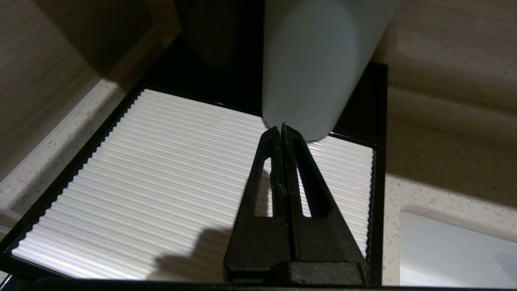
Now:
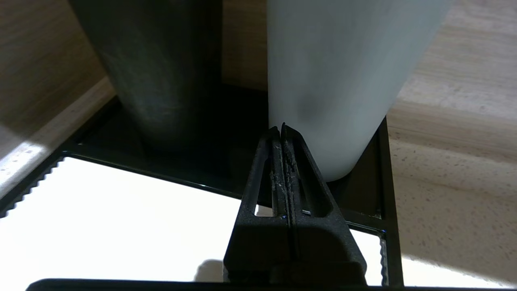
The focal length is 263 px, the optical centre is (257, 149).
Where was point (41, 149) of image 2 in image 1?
[115, 85]
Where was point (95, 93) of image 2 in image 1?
[146, 41]
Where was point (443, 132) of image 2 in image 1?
[433, 82]
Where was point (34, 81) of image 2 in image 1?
[108, 28]
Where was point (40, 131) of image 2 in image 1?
[111, 71]
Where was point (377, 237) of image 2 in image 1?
[370, 148]
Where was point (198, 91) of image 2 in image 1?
[248, 41]
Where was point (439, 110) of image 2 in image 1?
[431, 63]
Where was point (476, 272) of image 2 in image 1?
[441, 187]
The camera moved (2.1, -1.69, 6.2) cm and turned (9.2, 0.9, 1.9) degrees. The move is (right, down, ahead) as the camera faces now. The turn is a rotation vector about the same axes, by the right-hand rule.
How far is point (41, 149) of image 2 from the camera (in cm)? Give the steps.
Match in image 1: (115, 85)
Lens distortion: small
Without the rotation = (115, 85) rotated by (-9.2, -0.9, -1.9) degrees = (112, 133)
Parallax in x = 112 − 41 = 71 px
Pixels from centre = 112 − 257 = -145 px
Depth = (focal length × move right − pixels from centre × move ahead) / parallax = (263 × 2.1 − (-145) × 6.2) / 71 = (552.3 − (-899)) / 71 = 1451.3 / 71 = 20.4 cm
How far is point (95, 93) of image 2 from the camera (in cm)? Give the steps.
Match in image 1: (146, 41)
Lens distortion: small
Without the rotation = (146, 41) rotated by (-9.2, -0.9, -1.9) degrees = (144, 91)
Parallax in x = 144 − 95 = 49 px
Pixels from centre = 144 − 257 = -113 px
Depth = (focal length × move right − pixels from centre × move ahead) / parallax = (263 × 2.1 − (-113) × 6.2) / 49 = (552.3 − (-700.6)) / 49 = 1252.9 / 49 = 25.6 cm
